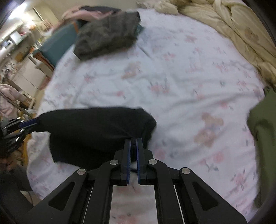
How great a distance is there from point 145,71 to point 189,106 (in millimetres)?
151

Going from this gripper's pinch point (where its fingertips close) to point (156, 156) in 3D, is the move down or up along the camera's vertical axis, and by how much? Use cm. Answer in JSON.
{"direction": "down", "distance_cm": 3.6}

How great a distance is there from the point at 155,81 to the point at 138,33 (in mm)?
279

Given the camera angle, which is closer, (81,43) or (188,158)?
(188,158)

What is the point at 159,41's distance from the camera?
31.3 centimetres

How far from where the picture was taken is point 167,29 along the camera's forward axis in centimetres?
34.2

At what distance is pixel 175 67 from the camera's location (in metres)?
0.240

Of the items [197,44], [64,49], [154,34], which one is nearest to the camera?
[197,44]

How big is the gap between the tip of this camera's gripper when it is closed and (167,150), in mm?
71

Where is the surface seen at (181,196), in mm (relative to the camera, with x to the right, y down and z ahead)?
(32, 55, 51)

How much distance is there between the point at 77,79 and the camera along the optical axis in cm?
34.9

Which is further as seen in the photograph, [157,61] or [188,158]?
[157,61]

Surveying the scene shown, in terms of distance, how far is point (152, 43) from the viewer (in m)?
0.320

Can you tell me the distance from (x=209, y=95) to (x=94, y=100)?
0.276 meters

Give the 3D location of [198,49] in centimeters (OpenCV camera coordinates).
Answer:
(20.5, -20.9, 24.6)

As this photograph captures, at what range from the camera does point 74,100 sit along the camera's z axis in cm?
29.5

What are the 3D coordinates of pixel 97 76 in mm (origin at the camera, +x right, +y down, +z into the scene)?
(-119, -123, 318)

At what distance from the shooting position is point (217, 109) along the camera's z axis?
0.525 ft

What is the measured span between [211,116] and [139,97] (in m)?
0.160

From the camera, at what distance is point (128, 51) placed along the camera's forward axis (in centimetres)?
34.1

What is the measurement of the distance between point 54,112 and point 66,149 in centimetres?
8.1

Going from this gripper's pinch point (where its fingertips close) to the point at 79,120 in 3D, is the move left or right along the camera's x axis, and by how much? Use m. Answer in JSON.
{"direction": "left", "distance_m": 0.079}

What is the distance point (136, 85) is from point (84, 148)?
183mm

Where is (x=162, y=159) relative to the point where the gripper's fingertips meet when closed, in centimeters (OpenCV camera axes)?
(4.6, 3.9, 3.4)

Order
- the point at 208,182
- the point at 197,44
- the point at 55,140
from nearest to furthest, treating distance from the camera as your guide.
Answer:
1. the point at 208,182
2. the point at 55,140
3. the point at 197,44

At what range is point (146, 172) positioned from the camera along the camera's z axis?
6.8 cm

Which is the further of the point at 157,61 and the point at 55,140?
the point at 157,61
